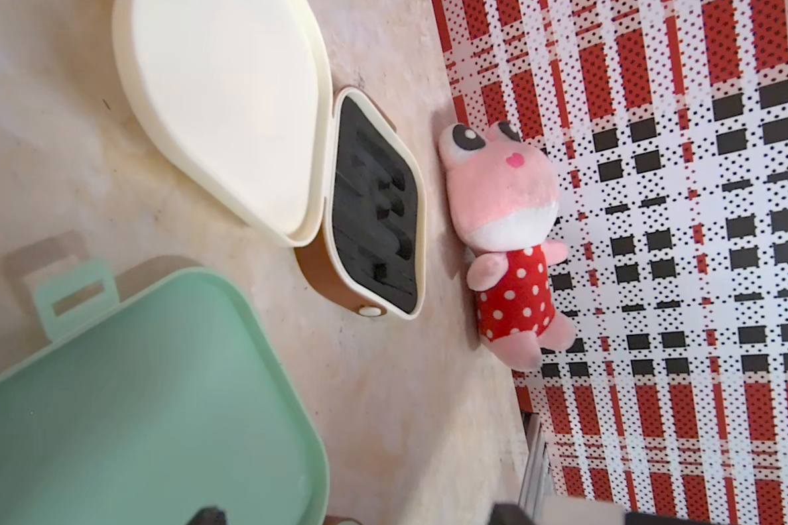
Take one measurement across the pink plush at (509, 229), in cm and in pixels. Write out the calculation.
Real span ≈ 19.6 cm
Opposite edges: (492, 128), (534, 369)
Span in the image = √((534 - 492)² + (369 - 128)²) = 245 px
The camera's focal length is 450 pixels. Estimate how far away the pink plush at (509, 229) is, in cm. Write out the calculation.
Depth = focal length · real span / span in the image = 450 · 19.6 / 245 = 36.0 cm
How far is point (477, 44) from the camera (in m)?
0.490
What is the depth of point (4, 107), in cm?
11.4
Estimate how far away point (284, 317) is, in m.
0.195
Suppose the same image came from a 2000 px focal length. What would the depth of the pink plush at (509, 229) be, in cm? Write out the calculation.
Depth = focal length · real span / span in the image = 2000 · 19.6 / 245 = 160.0 cm
